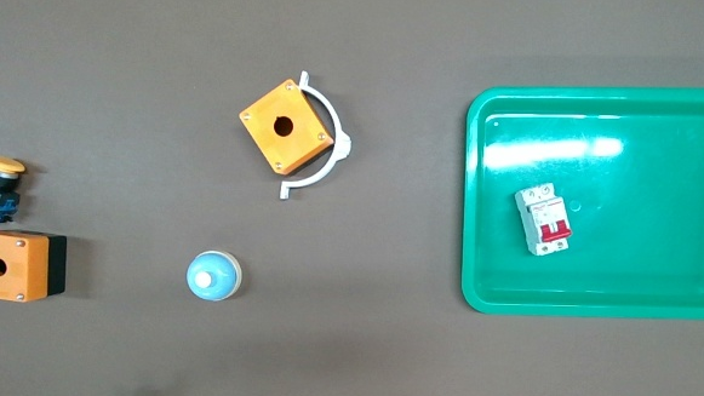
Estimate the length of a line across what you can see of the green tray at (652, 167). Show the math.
Real size ≈ 26.1 cm
Edges: (610, 315), (615, 88)
Apparent size = √((615 - 610)² + (315 - 88)²) = 227 px
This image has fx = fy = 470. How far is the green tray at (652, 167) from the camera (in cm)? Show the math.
Distance from the camera = focal length × real size / apparent size = 470 × 26.1 / 227 = 54.0 cm
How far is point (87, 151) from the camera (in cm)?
59.4
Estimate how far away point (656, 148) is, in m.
0.552
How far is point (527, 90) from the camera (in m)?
0.533
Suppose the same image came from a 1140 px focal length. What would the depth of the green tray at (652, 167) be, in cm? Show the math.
Distance from the camera = focal length × real size / apparent size = 1140 × 26.1 / 227 = 131.1 cm
